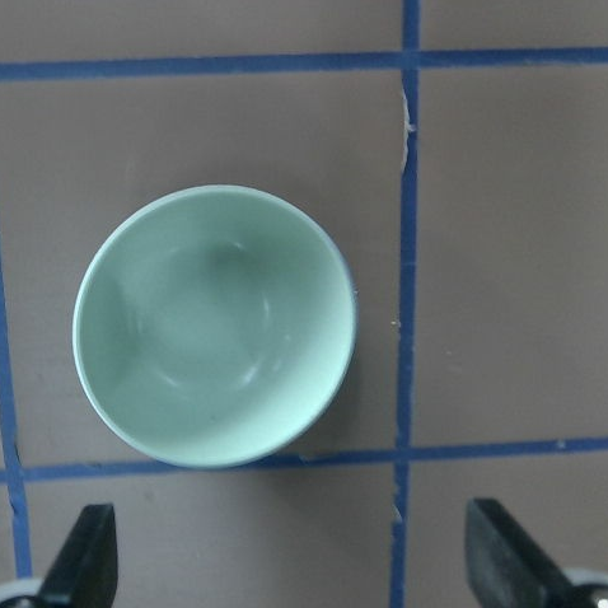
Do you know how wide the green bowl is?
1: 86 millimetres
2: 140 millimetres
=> 2
